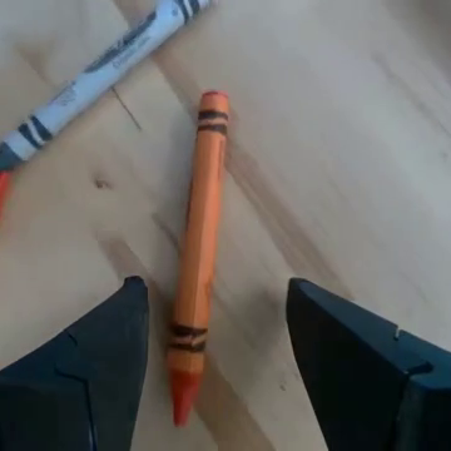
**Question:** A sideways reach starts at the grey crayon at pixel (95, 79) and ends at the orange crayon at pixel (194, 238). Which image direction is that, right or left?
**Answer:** right

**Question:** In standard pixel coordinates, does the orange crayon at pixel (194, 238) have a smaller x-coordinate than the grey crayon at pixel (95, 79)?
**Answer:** no

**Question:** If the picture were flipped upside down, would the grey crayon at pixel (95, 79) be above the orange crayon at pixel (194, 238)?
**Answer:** no

